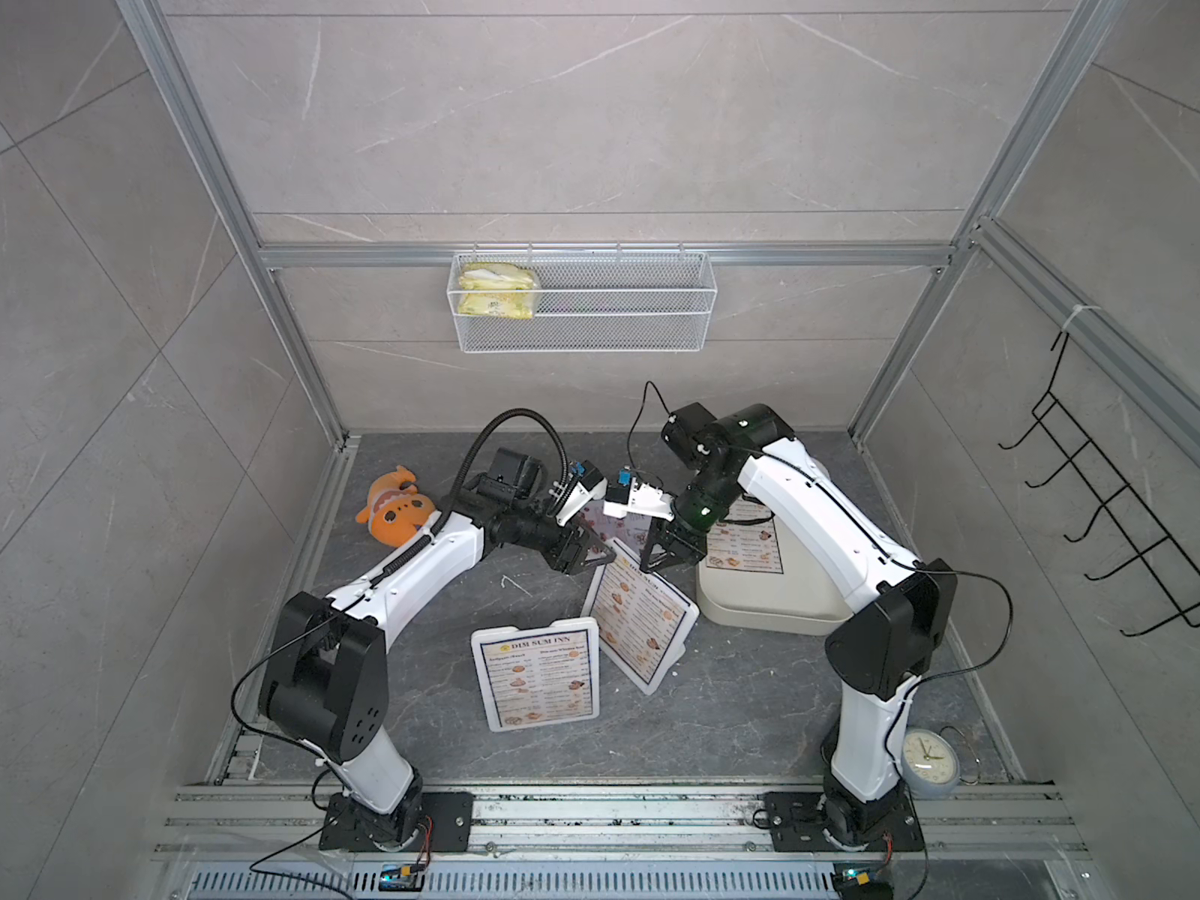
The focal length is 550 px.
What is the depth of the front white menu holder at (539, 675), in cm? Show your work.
Real size ≈ 17.3 cm
Opposite edges: (477, 682), (601, 668)
Apparent size = √((601 - 477)² + (682 - 668)²) = 125 px
Depth = focal length · real size / apparent size = 550 · 17.3 / 125 = 76.1 cm
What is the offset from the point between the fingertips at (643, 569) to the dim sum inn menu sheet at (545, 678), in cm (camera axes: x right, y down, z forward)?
-13.6, 15.3, 0.3
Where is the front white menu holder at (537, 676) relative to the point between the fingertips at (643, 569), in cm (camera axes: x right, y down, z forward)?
-14.8, 15.0, 0.0
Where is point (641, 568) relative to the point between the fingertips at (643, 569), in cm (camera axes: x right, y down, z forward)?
-0.3, -0.3, -0.9
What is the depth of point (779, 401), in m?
1.22
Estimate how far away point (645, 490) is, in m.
0.70
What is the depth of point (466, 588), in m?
0.99
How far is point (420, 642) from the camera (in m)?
0.93
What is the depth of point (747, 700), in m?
0.86
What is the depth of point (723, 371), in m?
1.15
